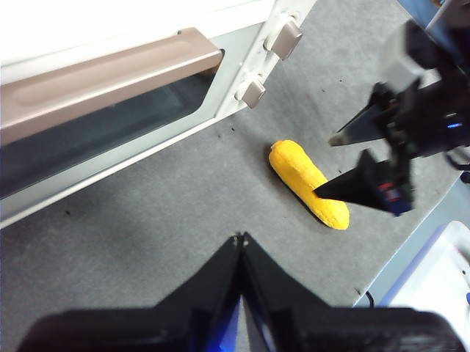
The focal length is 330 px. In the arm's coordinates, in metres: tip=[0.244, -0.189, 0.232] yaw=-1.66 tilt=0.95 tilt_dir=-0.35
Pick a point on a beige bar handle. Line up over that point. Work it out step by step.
Beige bar handle: at (38, 103)
Spot straight below the gripper: (160, 330)
Offset right in the picture ≈ -0.089 m
Offset up in the picture ≈ 0.068 m
Picture right, in the arm's axes = (cos(yaw), sin(yaw)) = (cos(-1.66), sin(-1.66)) = (-0.089, -0.996)
Picture up, in the arm's axes = (-sin(yaw), cos(yaw)) = (0.996, -0.089)
Move = offset right · picture right + offset up · picture up = -0.089 · (-0.089, -0.996) + 0.068 · (0.996, -0.089) = (0.076, 0.083) m
Goal = tip + move = (0.244, -0.189) + (0.076, 0.083) = (0.320, -0.106) m
Length of the move = √(0.076² + 0.083²) = 0.113 m
Lined up before moving (within 0.02 m)? 0.113 ≥ 0.02, so no
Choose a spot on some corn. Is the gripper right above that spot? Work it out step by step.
Corn: at (289, 160)
Spot straight below the gripper: (160, 330)
Offset right in the picture ≈ 0.126 m
Offset up in the picture ≈ 0.186 m
Picture right, in the arm's axes = (cos(yaw), sin(yaw)) = (cos(-1.66), sin(-1.66)) = (-0.089, -0.996)
Picture up, in the arm's axes = (-sin(yaw), cos(yaw)) = (0.996, -0.089)
Move = offset right · picture right + offset up · picture up = 0.126 · (-0.089, -0.996) + 0.186 · (0.996, -0.089) = (0.174, -0.142) m
Goal = tip + move = (0.244, -0.189) + (0.174, -0.142) = (0.418, -0.331) m
Length of the move = √(0.174² + (-0.142)²) = 0.225 m
Lined up (within 0.02 m)? 0.225 ≥ 0.02, so no
